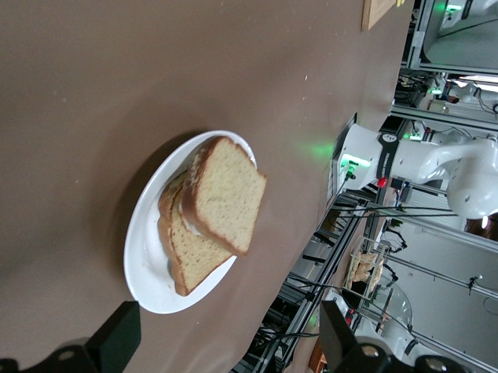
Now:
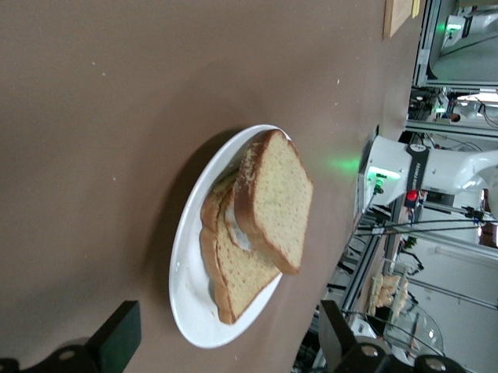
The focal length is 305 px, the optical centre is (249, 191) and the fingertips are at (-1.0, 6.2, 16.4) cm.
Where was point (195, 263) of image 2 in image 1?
[153, 245]
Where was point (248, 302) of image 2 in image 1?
[202, 278]
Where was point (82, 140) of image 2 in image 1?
[48, 153]
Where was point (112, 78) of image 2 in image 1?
[72, 102]
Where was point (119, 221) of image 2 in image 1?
[83, 214]
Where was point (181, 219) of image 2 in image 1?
[134, 213]
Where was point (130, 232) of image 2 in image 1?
[93, 222]
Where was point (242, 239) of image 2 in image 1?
[193, 228]
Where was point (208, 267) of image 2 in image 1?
[165, 249]
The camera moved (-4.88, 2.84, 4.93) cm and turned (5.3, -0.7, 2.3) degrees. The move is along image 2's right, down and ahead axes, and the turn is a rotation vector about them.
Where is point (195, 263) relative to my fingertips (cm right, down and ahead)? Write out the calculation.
Match in image 1: (153, 245)
Lens distortion: small
Without the rotation = (153, 245) rotated by (-5.3, 0.7, -2.3) degrees = (158, 278)
Parallax in x = 158 - 195 = -37 px
Pixels from centre = 158 - 249 = -91 px
Depth = (focal length * move right - pixels from centre * move ahead) / parallax = (305 * (-4.88) - (-91) * 4.93) / (-37) = (-1488.4 - (-448.63)) / (-37) = -1039.77 / (-37) = 28.1 cm
Right of the camera = (x - centre x) * depth / focal length = (195 - 249) * 28.1 / 305 = -5.0 cm
Down from the camera = (y - centre y) * depth / focal length = (263 - 191) * 28.1 / 305 = 6.6 cm
From the fingertips = (right, down, depth) - fingertips = (-5.0, 6.6, 28.1) - (-1.0, 6.2, 16.4) = (-4.0, 0.4, 11.7) cm
If I closed now, would that point be between the fingertips? no
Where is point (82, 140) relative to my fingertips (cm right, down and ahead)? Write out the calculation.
Match in image 1: (48, 153)
Lens distortion: small
Without the rotation = (48, 153) rotated by (-5.3, 0.7, -2.3) degrees = (54, 189)
Parallax in y = 189 - 140 = 49 px
Pixels from centre = 189 - 191 = -2 px
Depth = (focal length * move down - pixels from centre * move ahead) / parallax = (305 * 2.84 - (-2) * 4.93) / 49 = (866.2 - (-9.86)) / 49 = 876.06 / 49 = 17.9 cm
Right of the camera = (x - centre x) * depth / focal length = (82 - 249) * 17.9 / 305 = -9.8 cm
Down from the camera = (y - centre y) * depth / focal length = (140 - 191) * 17.9 / 305 = -3.0 cm
From the fingertips = (right, down, depth) - fingertips = (-9.8, -3.0, 17.9) - (-1.0, 6.2, 16.4) = (-8.8, -9.2, 1.5) cm
If I closed now, would that point be between the fingertips? no
